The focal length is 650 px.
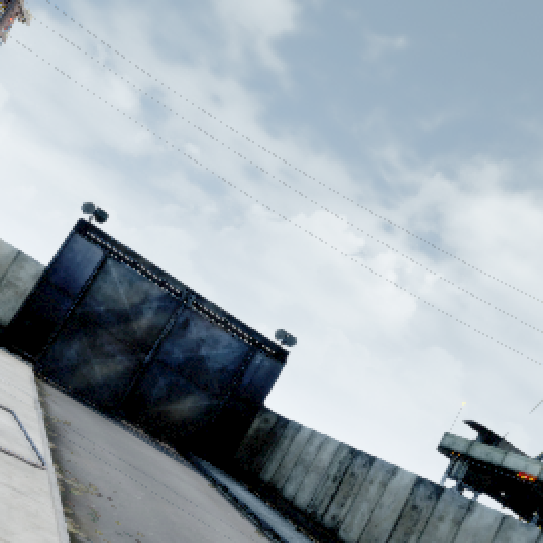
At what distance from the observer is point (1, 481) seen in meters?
7.46

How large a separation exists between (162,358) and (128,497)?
15921 mm

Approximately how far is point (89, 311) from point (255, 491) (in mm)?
10238

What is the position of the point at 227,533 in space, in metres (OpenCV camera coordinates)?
(-1.02, 5.98, 14.25)

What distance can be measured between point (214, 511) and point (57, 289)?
521 inches

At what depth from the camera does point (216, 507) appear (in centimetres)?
1746

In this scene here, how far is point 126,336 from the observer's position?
27163 millimetres

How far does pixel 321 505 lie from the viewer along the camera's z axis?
2244 cm

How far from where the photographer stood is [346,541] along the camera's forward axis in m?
20.2

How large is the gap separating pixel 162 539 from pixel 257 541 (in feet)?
20.0

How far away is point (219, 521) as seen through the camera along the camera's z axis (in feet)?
50.1

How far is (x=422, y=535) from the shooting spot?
17.6 metres

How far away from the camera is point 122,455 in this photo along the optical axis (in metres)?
16.8

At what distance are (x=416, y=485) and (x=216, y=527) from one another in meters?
7.35

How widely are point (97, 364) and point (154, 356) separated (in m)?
2.41

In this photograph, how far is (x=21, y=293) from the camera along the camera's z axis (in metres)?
25.6

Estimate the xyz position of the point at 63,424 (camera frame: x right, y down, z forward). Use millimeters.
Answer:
(-5318, 3976, 16129)

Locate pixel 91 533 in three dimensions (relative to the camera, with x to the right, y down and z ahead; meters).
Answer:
(-2.38, 3.49, 8.27)
